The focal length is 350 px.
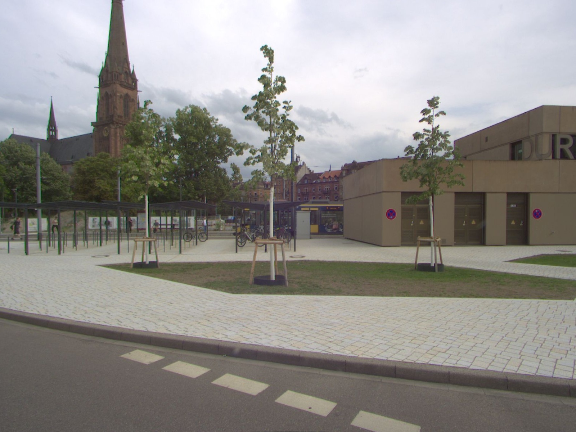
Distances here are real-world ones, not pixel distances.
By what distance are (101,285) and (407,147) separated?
33.7ft

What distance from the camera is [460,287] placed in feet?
28.9

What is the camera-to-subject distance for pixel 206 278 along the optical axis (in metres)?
10.3

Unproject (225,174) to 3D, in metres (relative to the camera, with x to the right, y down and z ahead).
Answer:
(-11.34, -7.17, 63.85)

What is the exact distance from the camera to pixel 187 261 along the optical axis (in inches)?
591

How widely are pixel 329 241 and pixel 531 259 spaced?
1215 centimetres

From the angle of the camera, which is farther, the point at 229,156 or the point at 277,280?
the point at 229,156

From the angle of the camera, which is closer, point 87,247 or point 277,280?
point 277,280

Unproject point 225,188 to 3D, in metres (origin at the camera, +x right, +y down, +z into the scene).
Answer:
(-10.99, -4.68, 61.92)

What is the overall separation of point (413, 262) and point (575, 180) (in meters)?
12.9

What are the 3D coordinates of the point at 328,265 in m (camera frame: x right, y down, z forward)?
(1.60, 1.93, 14.17)

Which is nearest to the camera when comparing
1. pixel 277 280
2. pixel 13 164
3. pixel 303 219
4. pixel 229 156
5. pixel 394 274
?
pixel 277 280

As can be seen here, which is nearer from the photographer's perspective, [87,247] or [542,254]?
[542,254]

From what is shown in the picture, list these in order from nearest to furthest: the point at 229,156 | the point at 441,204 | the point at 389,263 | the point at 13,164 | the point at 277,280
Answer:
1. the point at 277,280
2. the point at 389,263
3. the point at 441,204
4. the point at 229,156
5. the point at 13,164

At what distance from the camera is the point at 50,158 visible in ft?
238

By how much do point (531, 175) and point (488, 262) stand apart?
9.02 metres

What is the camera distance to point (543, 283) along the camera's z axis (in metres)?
9.17

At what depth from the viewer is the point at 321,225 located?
31.6 metres

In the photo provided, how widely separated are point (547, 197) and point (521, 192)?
1.58 metres

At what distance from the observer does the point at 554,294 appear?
788 cm

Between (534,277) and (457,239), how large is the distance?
9.63 meters

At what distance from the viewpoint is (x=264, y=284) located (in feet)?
28.9

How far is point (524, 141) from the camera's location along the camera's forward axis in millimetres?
20987
